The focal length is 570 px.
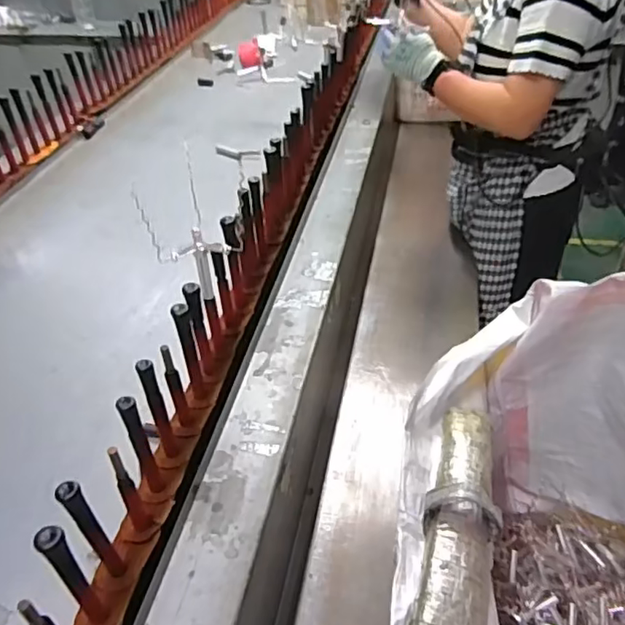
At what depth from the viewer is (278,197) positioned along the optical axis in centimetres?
107.1

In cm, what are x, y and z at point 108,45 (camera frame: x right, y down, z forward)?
(-58.6, -75.2, 179.3)

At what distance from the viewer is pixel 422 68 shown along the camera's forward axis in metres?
1.248

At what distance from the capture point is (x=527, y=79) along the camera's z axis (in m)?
1.124

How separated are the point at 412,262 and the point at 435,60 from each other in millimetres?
409

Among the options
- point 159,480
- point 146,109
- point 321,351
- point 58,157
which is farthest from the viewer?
point 146,109

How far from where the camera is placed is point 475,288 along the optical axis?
1.276m

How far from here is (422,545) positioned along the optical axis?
0.754 m

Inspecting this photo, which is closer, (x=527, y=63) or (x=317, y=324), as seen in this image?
(x=317, y=324)

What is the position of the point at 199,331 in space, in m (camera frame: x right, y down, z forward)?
(-0.145, 0.029, 0.740)

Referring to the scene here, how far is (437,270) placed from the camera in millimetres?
1341

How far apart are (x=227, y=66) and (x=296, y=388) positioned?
157.3cm

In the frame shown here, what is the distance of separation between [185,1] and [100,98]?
31.23 inches

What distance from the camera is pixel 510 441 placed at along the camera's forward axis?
1219mm

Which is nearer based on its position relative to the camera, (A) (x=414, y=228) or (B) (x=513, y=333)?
(B) (x=513, y=333)

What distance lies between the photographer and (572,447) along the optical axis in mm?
1128

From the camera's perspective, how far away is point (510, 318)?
3.389ft

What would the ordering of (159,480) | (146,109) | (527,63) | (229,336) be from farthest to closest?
(146,109)
(527,63)
(229,336)
(159,480)

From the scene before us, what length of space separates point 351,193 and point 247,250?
15.94 inches

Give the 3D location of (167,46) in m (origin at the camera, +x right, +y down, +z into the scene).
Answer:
(-0.488, -0.878, 2.103)

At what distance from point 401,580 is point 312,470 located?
0.226 metres

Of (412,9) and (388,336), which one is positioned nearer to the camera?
(388,336)

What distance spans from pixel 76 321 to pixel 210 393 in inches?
12.87
